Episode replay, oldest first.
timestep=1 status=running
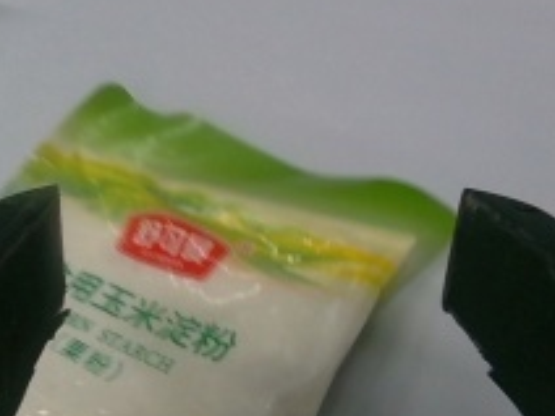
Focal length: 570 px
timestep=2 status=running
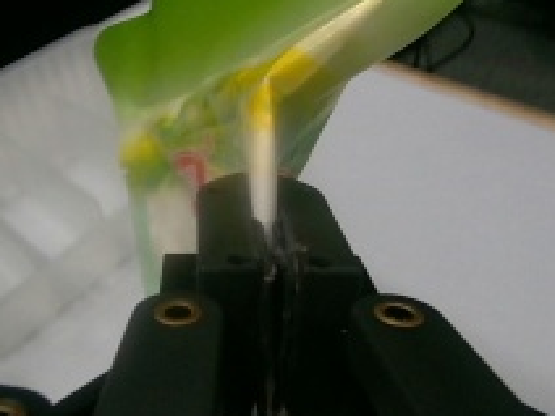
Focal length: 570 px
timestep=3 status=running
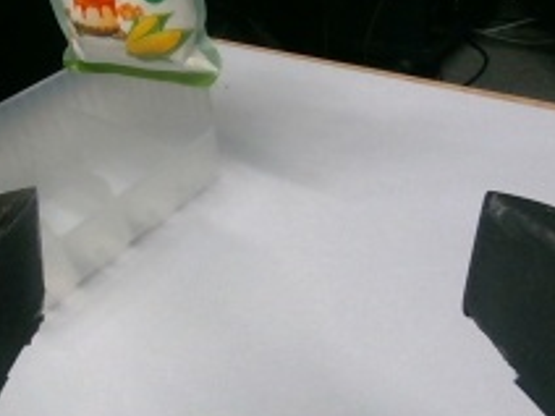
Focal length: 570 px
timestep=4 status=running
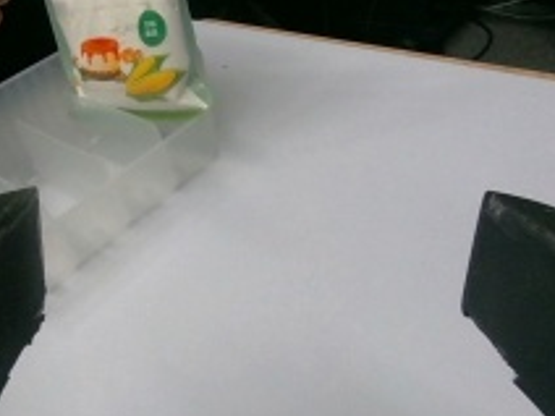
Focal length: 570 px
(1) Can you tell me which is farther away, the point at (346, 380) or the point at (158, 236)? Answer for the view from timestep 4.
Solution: point at (158, 236)
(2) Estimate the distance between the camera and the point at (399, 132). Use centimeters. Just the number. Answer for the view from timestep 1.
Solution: 24.3
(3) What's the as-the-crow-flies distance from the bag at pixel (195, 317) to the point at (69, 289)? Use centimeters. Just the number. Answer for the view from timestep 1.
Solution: 4.4
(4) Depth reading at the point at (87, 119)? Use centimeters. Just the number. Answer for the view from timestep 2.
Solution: 40.6
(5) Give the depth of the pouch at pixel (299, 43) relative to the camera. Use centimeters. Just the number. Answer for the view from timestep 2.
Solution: 12.1
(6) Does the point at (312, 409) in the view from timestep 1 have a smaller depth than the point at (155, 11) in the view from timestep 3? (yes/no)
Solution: Yes.
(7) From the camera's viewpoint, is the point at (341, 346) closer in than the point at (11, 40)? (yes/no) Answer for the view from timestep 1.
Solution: Yes.
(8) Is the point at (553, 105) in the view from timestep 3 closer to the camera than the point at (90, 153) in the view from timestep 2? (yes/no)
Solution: No.
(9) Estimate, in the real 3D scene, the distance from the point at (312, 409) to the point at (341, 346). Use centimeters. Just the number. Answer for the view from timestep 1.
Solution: 1.9
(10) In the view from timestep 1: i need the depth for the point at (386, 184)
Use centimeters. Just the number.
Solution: 21.9
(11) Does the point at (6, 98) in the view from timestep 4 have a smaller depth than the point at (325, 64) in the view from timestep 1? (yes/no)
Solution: No.
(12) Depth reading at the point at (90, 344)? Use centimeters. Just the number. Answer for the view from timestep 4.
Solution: 33.9
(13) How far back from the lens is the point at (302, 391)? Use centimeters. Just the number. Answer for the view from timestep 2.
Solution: 8.6
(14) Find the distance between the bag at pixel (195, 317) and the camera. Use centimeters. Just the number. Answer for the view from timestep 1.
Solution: 16.7
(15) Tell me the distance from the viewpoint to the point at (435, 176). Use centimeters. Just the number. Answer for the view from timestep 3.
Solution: 44.5
